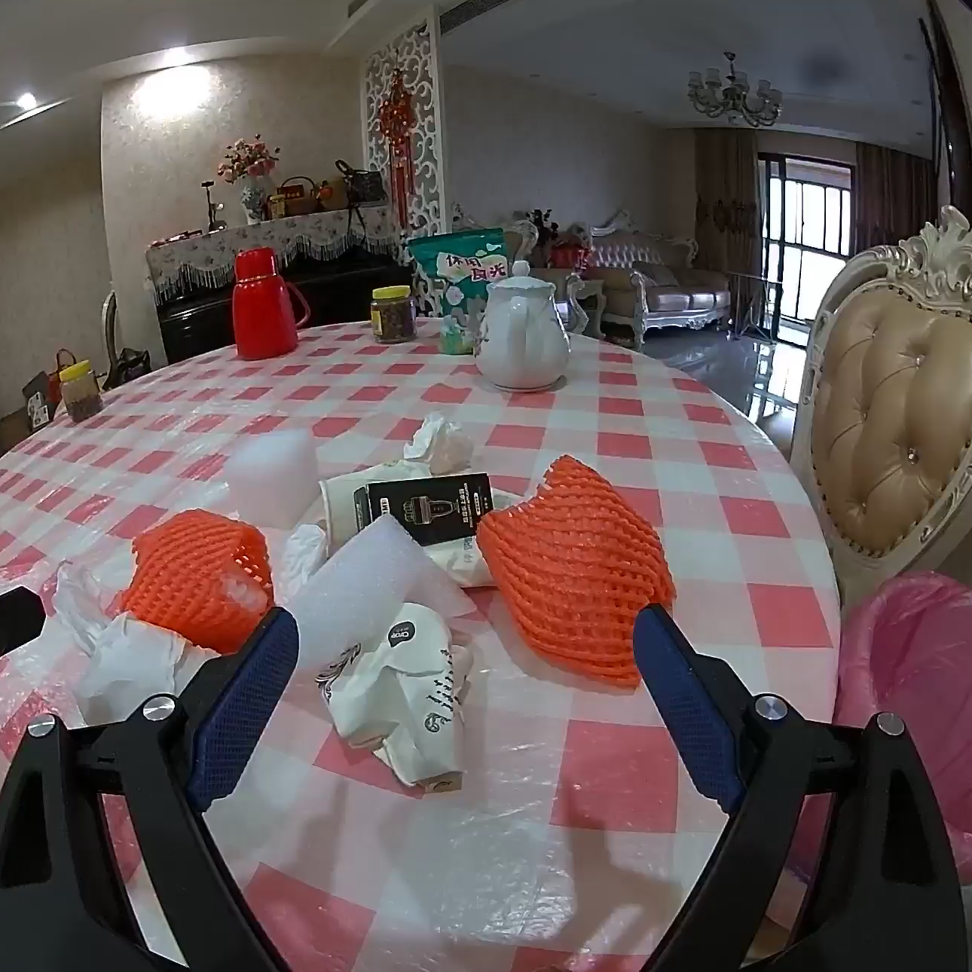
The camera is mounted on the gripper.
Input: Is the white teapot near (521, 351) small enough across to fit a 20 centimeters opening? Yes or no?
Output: yes
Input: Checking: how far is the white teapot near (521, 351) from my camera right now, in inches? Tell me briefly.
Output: The white teapot near (521, 351) sits 21.6 inches from the camera.
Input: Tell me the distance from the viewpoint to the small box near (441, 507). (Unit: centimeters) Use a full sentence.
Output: In camera coordinates, the small box near (441, 507) has a depth of 29.2 centimeters.
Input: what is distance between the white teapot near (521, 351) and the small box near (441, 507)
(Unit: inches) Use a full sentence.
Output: The real-world distance between the white teapot near (521, 351) and the small box near (441, 507) is approximately 12.7 inches.
